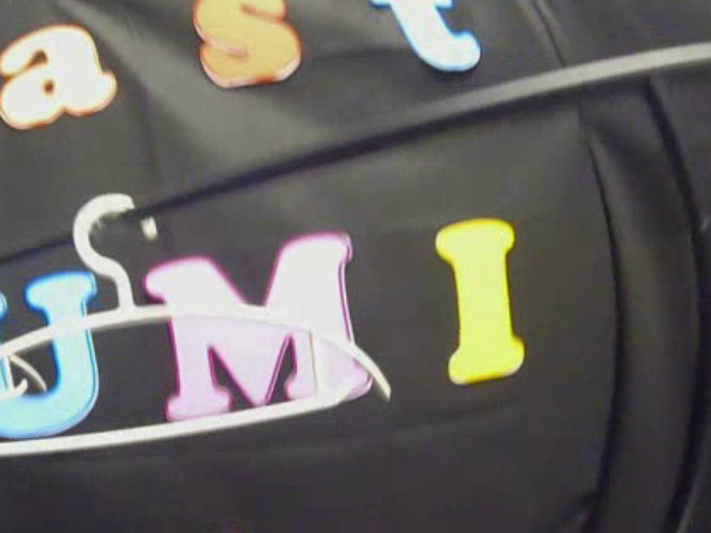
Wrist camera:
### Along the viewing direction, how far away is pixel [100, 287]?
Somewhere near 79.6 cm.

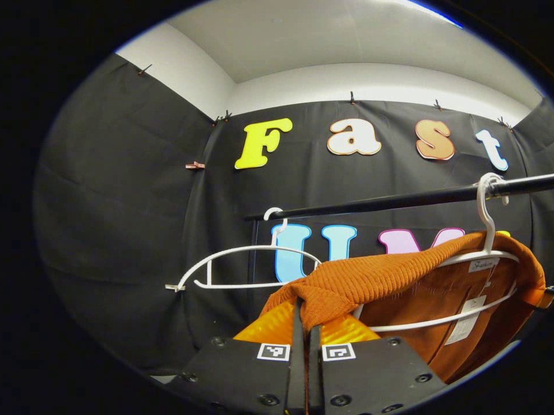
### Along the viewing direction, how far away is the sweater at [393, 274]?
Somewhere near 10.5 cm.

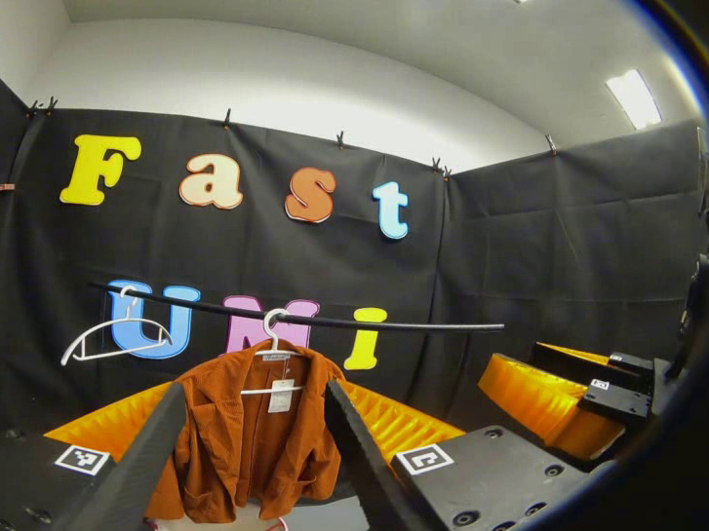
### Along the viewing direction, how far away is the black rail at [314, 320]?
Somewhere near 57.3 cm.

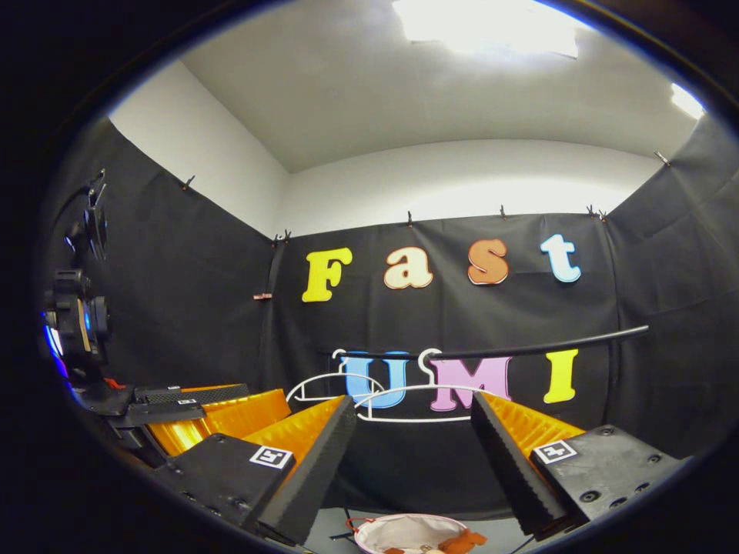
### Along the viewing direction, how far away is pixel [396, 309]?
Somewhere near 106.1 cm.

